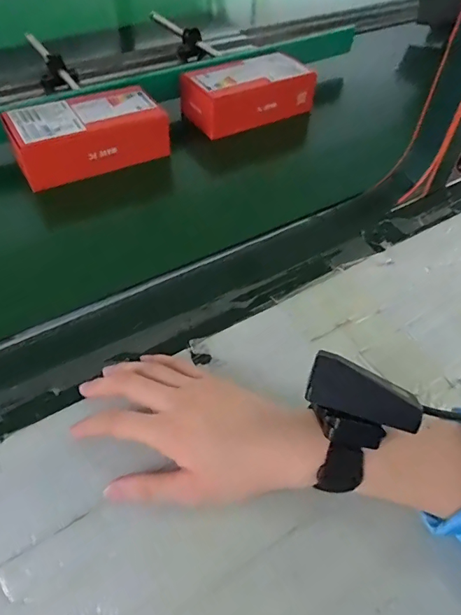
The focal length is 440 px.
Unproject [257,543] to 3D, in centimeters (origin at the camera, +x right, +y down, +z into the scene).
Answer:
(1.8, 15.5, 29.0)

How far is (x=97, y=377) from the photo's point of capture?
36.0cm

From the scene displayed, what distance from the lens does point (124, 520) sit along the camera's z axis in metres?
0.297

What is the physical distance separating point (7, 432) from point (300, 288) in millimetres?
282

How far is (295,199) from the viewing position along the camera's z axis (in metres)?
0.774

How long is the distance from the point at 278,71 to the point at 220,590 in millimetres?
652

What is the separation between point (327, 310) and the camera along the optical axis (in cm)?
41.7

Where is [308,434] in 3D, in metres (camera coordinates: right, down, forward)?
(0.053, 0.086, 0.301)

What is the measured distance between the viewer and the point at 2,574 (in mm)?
282

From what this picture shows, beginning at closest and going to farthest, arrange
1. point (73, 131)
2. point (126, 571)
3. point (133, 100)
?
1. point (126, 571)
2. point (73, 131)
3. point (133, 100)

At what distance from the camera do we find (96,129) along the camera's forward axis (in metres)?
0.520

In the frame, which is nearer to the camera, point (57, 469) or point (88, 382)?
point (57, 469)

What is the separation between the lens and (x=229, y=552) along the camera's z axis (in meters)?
0.286

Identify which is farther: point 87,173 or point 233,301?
point 87,173

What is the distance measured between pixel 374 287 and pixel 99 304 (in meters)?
0.268

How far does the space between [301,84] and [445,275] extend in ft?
1.201

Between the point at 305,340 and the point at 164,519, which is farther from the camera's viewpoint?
the point at 305,340

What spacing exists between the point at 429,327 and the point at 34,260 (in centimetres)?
52.7

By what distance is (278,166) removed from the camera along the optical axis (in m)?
0.730

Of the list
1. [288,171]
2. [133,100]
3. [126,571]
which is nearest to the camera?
[126,571]

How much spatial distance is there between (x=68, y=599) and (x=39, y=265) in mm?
471

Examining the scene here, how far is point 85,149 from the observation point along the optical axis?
52.5 cm

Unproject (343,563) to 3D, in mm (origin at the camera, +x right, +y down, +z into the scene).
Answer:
(74, 168, 291)
